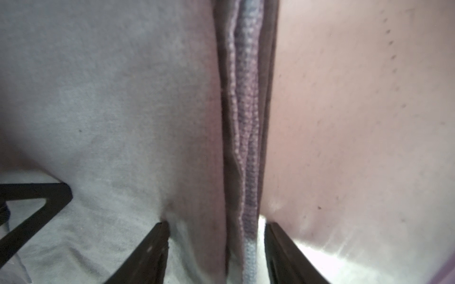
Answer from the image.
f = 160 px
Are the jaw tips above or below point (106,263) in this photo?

above

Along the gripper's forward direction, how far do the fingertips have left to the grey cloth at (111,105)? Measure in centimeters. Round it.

2

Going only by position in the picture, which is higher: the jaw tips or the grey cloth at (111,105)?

the grey cloth at (111,105)

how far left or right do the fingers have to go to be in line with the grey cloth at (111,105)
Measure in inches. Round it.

left: 2

